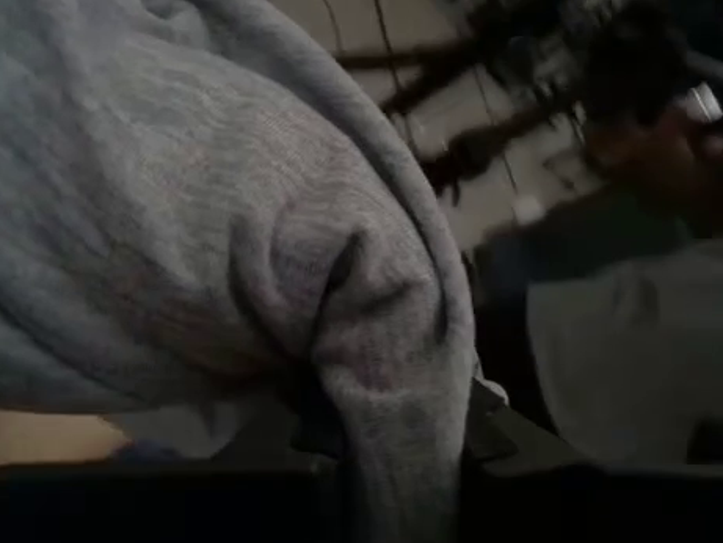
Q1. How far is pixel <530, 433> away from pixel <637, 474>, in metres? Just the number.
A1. 0.032

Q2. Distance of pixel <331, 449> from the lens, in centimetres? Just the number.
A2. 6.1

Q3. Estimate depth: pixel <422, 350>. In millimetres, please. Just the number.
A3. 83

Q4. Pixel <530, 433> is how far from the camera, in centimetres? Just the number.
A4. 6.7

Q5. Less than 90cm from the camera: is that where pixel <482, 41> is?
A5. Yep

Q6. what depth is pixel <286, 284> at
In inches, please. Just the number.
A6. 3.6

